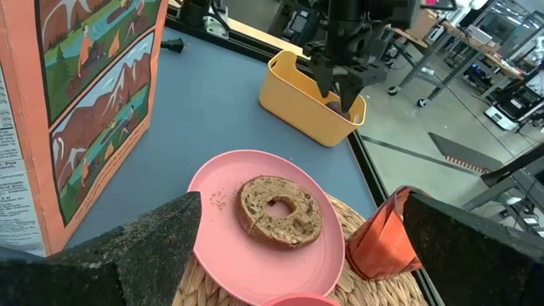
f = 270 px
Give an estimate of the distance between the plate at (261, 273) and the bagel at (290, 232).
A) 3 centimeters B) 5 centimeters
B

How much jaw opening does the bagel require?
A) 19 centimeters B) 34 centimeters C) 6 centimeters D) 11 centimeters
D

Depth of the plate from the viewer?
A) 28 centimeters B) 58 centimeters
A

